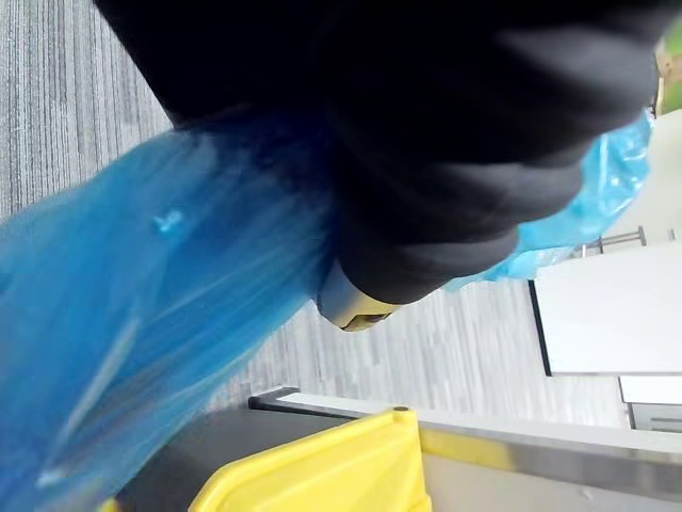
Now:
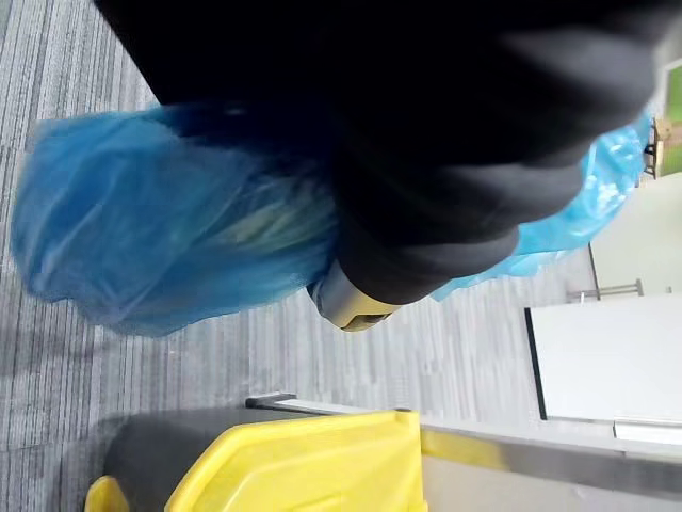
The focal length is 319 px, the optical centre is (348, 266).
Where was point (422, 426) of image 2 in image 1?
[422, 423]
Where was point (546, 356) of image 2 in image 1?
[549, 313]
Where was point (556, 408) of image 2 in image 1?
[561, 362]
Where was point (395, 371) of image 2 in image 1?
[398, 349]
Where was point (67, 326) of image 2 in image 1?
hidden
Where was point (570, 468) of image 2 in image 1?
[577, 469]
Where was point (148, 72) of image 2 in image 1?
on the gripper
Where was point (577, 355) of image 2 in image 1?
[579, 310]
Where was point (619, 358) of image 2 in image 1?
[622, 310]
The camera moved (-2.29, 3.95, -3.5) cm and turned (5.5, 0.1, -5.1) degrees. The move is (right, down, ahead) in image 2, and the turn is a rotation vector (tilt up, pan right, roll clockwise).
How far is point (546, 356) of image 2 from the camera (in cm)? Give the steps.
Match in image 1: (549, 313)
Lens distortion: small
With the camera's turn undone = (549, 313) rotated by (-5.5, -0.1, 5.1) degrees = (546, 363)
Disparity in y = 363 - 356 = 7 px, too small to triangulate
Estimated depth ≈ 221.9 cm
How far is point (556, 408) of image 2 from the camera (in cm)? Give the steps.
Match in image 1: (561, 362)
Lens distortion: small
With the camera's turn undone = (561, 362) rotated by (-5.5, -0.1, 5.1) degrees = (557, 416)
Disparity in y = 416 - 408 = 8 px, too small to triangulate
Estimated depth ≈ 212.5 cm
